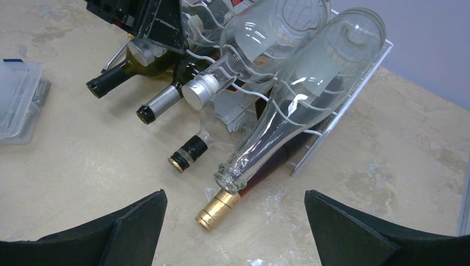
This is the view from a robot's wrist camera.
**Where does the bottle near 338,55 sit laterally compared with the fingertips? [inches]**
Estimate: 4.9 inches right.

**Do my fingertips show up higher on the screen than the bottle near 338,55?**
No.

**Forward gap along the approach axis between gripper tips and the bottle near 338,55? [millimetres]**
Roughly 194 millimetres ahead of the tips.

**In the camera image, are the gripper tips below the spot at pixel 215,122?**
Yes.

